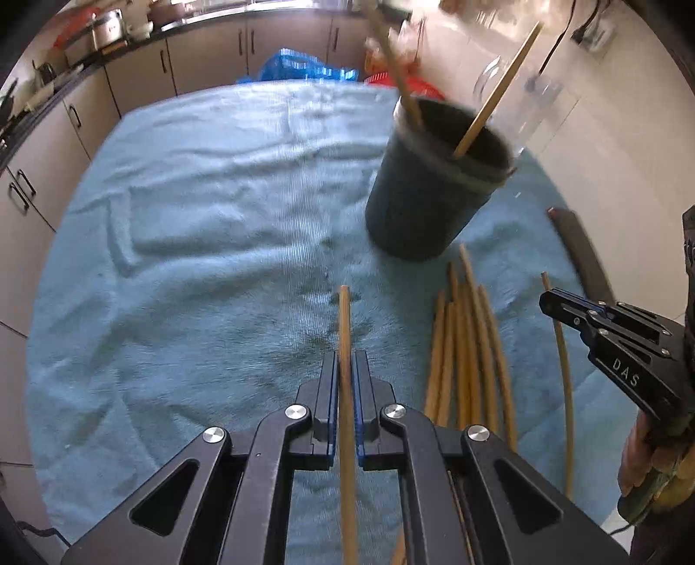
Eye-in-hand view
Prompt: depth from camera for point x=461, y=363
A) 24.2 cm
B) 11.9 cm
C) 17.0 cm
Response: C) 17.0 cm

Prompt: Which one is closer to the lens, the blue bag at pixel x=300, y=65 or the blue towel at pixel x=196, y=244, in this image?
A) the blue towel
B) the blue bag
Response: A) the blue towel

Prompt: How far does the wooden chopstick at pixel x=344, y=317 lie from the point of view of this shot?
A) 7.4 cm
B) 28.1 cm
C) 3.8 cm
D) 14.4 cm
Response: D) 14.4 cm

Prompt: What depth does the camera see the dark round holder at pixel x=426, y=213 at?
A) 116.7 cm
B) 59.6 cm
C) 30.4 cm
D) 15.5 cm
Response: D) 15.5 cm

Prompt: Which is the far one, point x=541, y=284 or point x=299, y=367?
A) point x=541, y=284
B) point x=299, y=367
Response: A) point x=541, y=284

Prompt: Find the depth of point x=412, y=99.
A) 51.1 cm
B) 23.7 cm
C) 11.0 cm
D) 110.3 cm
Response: C) 11.0 cm

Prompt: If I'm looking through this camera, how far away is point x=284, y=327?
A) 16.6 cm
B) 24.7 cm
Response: A) 16.6 cm

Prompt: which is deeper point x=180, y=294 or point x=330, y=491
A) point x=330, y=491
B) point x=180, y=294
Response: B) point x=180, y=294

